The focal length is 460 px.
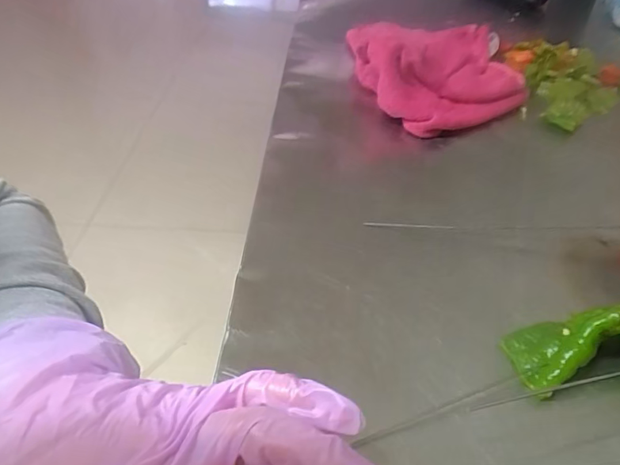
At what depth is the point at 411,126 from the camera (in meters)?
0.363

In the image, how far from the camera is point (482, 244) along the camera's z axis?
28.9 centimetres

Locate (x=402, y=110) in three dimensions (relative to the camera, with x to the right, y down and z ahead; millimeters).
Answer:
(75, -99, 367)

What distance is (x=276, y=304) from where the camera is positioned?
0.248 metres

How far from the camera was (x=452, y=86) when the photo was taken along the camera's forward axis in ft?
1.269

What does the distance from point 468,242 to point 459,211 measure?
24mm

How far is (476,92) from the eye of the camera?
1.277 feet

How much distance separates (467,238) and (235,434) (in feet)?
0.660

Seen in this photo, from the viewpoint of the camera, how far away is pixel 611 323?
0.208 metres

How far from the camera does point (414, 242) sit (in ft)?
0.940

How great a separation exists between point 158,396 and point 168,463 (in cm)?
3.7

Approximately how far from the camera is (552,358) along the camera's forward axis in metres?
0.213

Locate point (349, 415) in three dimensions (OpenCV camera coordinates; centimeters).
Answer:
(1.4, 6.4, 15.9)

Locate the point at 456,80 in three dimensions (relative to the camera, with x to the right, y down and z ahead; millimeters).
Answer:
(131, -136, 402)

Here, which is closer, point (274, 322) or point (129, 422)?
point (129, 422)

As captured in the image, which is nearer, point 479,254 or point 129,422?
point 129,422

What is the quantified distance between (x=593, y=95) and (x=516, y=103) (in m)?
0.080

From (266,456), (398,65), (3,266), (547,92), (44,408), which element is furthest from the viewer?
(547,92)

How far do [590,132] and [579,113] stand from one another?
24 millimetres

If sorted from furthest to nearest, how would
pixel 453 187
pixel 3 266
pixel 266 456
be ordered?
pixel 453 187
pixel 3 266
pixel 266 456

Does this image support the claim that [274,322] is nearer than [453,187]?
Yes

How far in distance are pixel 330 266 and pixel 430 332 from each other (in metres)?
0.068

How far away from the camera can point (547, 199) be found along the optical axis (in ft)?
1.005
